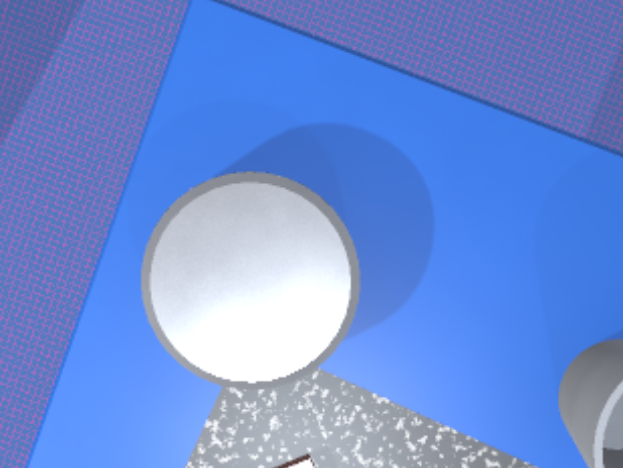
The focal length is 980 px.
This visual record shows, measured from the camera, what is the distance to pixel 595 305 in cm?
41.5

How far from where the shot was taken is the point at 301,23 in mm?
1102

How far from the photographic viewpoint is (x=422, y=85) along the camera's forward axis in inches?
16.03

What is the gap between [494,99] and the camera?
111.6 centimetres

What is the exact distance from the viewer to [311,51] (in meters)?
0.404

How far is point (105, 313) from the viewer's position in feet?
1.336

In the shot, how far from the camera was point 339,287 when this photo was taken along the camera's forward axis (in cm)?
37.5

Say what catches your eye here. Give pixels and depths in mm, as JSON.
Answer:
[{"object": "can", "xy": [251, 281], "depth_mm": 374}]
